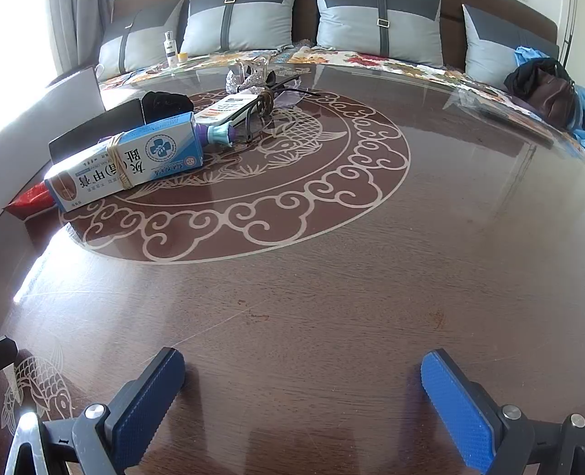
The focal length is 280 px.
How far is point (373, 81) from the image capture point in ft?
1.302

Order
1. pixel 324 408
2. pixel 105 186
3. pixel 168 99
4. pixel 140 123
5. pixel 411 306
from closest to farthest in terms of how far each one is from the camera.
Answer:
pixel 324 408, pixel 411 306, pixel 105 186, pixel 140 123, pixel 168 99

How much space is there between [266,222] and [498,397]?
0.157 metres

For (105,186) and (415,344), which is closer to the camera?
(415,344)

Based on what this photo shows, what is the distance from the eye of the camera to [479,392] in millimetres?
65

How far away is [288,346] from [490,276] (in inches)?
4.84

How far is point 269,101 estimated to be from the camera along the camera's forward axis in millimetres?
261

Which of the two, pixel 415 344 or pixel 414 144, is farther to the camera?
pixel 414 144

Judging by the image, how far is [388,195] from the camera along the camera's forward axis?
0.182 m

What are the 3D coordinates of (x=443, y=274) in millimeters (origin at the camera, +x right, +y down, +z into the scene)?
(83, 19, 136)

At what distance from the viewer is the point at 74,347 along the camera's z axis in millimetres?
109

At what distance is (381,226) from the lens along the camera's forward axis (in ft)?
0.529

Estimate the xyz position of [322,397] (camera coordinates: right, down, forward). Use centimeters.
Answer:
(1.2, 6.3, 9.7)

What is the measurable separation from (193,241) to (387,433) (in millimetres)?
140

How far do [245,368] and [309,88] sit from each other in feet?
1.197

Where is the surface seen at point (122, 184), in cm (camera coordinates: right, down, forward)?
(-13.6, -4.6, 19.4)

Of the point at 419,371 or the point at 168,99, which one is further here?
the point at 168,99

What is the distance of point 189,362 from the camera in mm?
108

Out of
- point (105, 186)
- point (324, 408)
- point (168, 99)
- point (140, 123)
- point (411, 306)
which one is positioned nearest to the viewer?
point (324, 408)

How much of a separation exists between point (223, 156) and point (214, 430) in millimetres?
198

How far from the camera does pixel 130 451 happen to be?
0.175 ft

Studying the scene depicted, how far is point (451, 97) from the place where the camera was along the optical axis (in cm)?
38.2

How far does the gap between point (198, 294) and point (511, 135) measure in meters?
0.442
